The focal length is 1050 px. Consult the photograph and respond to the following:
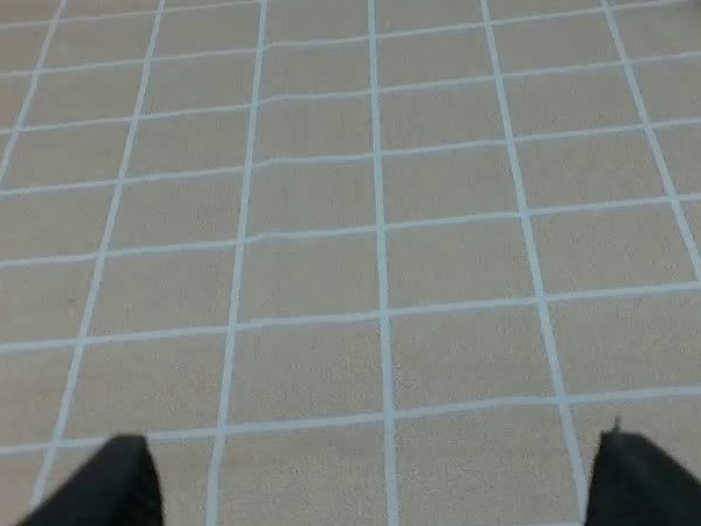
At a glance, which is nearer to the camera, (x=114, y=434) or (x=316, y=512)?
(x=316, y=512)

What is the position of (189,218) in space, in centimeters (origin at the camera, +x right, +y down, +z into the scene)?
(-5.5, -1.5, 35.5)

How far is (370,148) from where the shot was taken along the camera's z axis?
1.205ft

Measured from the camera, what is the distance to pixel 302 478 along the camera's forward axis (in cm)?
26.4

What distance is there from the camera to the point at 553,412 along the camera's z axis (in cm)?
27.0

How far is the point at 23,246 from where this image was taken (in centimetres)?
35.4

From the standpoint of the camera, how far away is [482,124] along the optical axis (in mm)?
365

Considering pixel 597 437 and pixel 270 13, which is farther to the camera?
pixel 270 13

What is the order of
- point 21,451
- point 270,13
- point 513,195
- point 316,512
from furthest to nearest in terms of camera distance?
point 270,13
point 513,195
point 21,451
point 316,512

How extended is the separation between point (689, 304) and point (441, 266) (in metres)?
0.071

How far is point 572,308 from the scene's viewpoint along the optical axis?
0.295m

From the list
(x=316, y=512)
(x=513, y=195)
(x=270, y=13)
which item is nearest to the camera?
(x=316, y=512)

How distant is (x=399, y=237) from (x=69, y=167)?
0.135m

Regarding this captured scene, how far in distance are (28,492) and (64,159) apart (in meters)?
0.148

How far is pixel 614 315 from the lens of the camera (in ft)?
0.962

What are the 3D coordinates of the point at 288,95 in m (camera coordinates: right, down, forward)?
(-0.024, -0.064, 0.400)

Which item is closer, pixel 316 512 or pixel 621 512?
pixel 621 512

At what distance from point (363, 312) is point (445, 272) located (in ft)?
0.091

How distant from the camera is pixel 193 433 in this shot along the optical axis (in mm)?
286

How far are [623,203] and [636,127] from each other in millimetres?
40

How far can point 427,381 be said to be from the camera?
0.282 meters

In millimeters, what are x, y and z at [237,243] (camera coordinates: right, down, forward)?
(-37, -6, 342)
